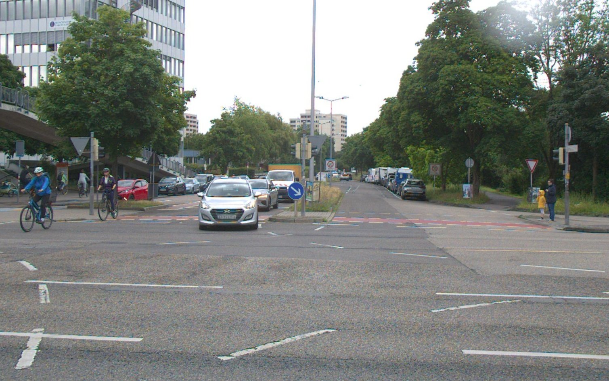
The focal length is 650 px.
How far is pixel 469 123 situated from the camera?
42239mm

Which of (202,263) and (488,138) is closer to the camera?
(202,263)

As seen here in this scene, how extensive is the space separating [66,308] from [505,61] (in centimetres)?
4037

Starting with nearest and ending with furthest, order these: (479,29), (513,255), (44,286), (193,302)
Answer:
(193,302) < (44,286) < (513,255) < (479,29)

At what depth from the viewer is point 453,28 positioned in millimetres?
44471

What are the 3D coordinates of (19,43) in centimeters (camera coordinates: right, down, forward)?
(-3444, -1693, 7874)

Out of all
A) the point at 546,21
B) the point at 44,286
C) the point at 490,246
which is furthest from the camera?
the point at 546,21

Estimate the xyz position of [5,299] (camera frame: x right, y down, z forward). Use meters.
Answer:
(-3.39, 1.18, 7.51)

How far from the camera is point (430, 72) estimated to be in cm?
4402

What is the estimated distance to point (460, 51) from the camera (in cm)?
4334

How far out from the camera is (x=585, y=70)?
128ft

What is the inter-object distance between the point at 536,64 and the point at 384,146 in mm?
35418

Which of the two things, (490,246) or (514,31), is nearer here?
(490,246)

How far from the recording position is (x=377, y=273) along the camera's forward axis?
10.1 m

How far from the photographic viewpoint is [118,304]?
24.0ft

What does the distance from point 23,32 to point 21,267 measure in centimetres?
7638

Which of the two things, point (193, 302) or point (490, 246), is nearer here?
point (193, 302)

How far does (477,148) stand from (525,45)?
7.40m

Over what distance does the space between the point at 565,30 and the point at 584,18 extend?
4.69 ft

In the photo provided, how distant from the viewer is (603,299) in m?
7.88

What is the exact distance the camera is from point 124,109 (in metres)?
29.5

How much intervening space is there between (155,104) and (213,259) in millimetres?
20346

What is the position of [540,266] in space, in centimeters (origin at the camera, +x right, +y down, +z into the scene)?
(398, 122, 1095)
